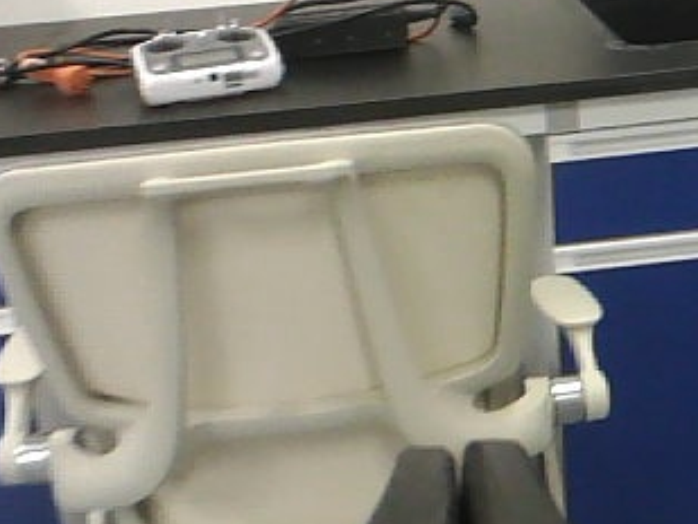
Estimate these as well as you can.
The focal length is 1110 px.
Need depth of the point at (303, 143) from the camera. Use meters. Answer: The depth is 0.809 meters.
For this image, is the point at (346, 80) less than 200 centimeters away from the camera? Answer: Yes.
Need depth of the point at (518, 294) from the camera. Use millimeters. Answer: It's roughly 937 millimeters from the lens.
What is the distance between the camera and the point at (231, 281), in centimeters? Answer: 88.5 centimeters from the camera.
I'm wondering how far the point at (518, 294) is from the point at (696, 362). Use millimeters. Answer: Roughly 594 millimeters in a straight line.
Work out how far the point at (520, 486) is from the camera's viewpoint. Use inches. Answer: I'd say 4.1 inches.
